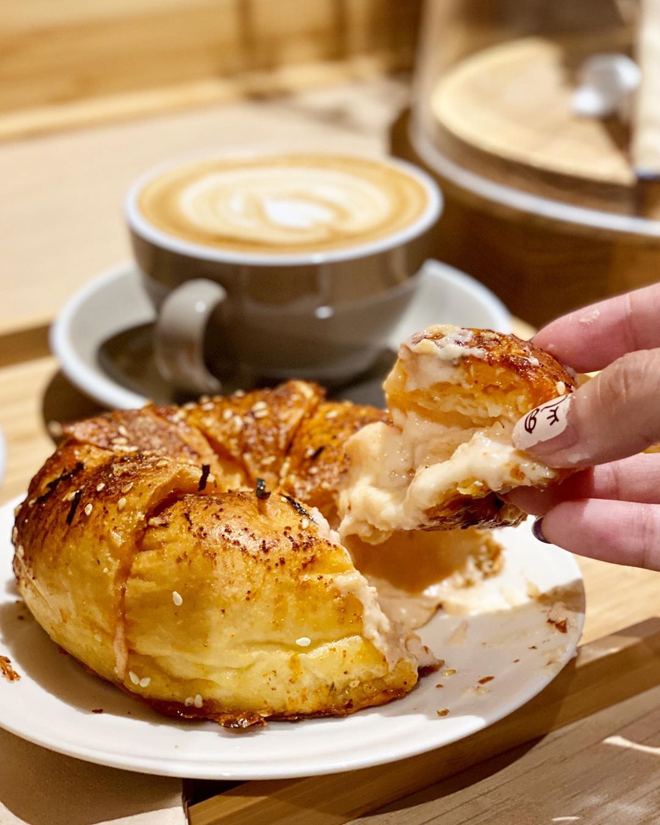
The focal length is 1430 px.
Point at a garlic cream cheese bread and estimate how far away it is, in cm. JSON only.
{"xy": [264, 546], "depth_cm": 32.3}
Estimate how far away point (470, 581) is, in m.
0.361
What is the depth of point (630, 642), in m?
0.357
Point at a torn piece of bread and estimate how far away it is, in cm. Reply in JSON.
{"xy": [449, 435], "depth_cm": 33.6}
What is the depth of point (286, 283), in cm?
46.3
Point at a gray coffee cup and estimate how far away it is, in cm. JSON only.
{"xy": [277, 299], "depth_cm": 46.7}
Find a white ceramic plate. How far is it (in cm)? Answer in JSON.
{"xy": [136, 317], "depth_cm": 53.4}
